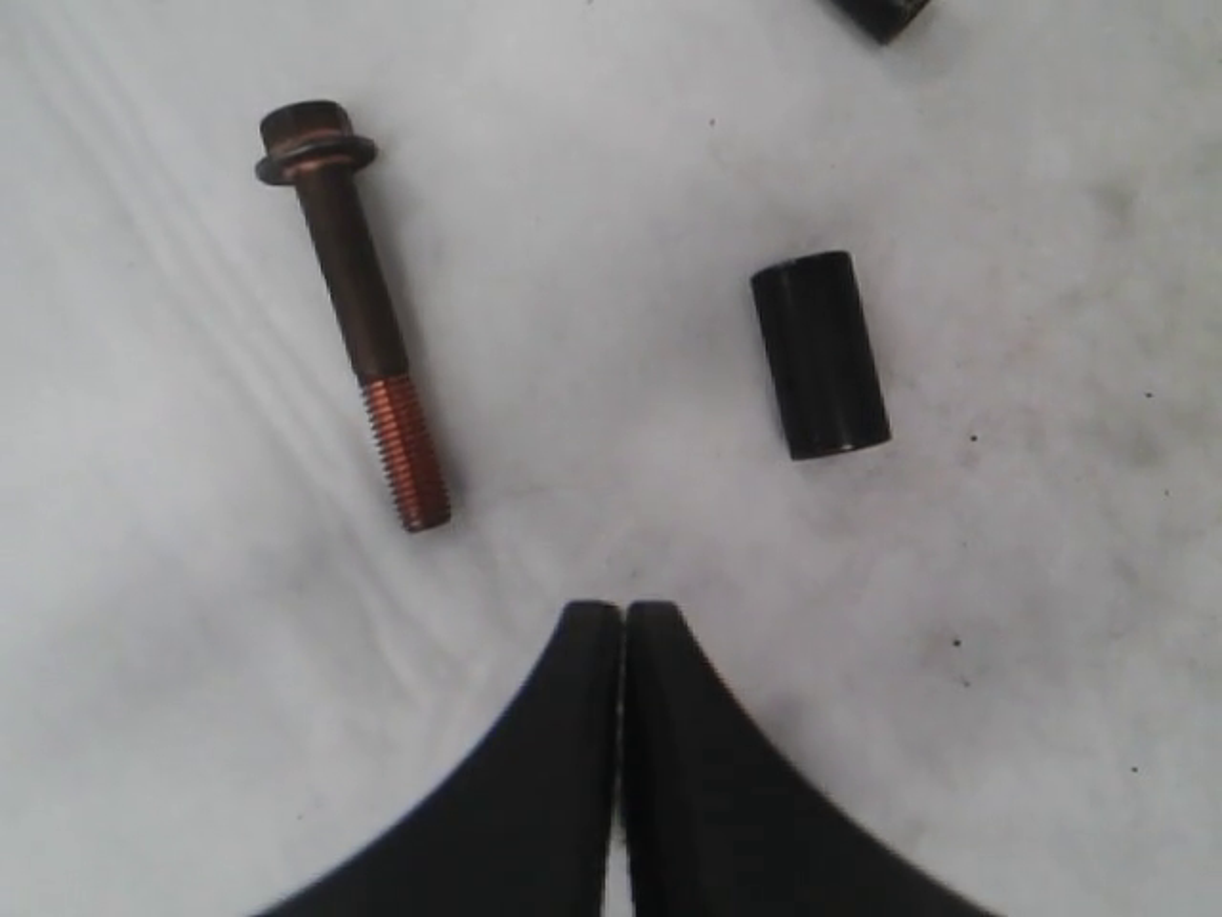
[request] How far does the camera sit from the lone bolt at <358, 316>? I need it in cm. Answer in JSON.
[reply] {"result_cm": 16.1}
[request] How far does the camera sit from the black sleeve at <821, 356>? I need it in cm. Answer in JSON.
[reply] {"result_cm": 16.1}
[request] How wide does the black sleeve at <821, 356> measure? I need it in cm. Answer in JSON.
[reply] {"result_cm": 1.7}
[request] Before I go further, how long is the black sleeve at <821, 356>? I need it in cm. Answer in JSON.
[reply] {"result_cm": 3.4}
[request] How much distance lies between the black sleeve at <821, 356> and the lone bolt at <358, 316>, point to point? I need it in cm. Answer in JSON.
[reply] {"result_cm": 8.0}
